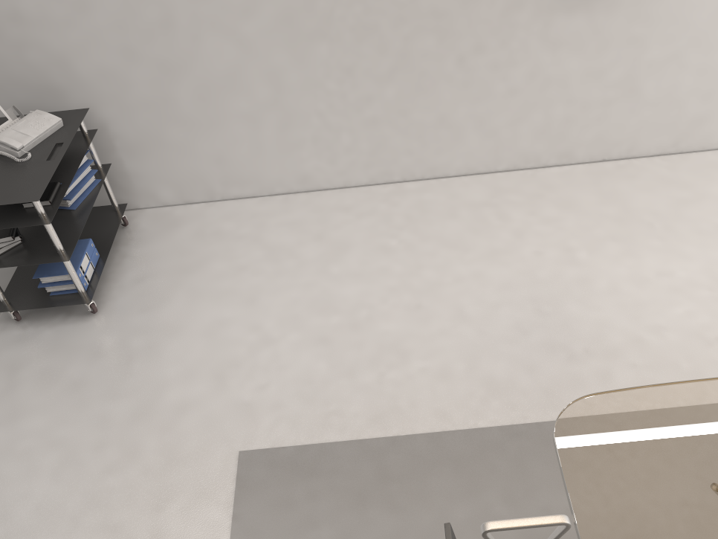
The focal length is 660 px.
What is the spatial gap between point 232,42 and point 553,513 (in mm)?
3094

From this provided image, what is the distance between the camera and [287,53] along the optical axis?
401cm

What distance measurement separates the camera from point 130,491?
301 centimetres

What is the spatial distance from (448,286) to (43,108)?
2771 millimetres

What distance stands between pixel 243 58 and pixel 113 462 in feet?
7.92

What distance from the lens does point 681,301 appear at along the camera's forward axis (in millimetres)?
3568

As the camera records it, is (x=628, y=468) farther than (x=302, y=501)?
No

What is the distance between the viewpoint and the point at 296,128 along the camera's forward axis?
14.3 feet

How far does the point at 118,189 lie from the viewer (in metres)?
4.60

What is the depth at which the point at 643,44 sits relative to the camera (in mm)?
4079

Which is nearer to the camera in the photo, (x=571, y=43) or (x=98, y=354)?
(x=98, y=354)

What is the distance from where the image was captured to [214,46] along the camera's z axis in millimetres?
3968

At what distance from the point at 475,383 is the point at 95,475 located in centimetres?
186

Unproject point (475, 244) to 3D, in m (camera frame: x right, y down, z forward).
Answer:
(0.72, -0.15, 4.08)

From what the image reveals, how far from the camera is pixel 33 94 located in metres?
4.12

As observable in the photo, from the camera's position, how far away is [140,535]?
285 centimetres

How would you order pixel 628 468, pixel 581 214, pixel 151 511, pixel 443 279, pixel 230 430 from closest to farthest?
pixel 628 468 < pixel 151 511 < pixel 230 430 < pixel 443 279 < pixel 581 214

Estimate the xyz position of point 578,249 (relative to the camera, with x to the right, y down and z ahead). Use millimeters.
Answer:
(1325, -121, 3963)

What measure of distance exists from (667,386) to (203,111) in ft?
10.5

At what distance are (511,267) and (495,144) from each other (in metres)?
1.04

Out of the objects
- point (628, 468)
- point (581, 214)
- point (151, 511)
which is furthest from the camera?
point (581, 214)

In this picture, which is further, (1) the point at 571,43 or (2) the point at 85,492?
(1) the point at 571,43

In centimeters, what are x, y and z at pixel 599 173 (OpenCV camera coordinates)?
(166, -66, 452)
